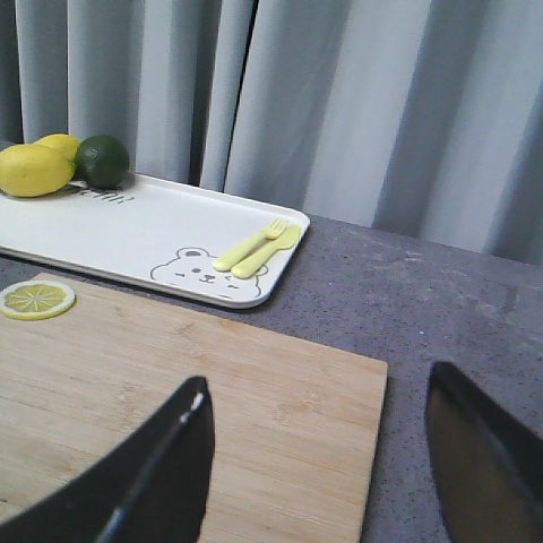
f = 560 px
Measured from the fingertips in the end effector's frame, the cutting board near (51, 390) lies 7.2 in left, 5.8 in down and 8.9 in forward.
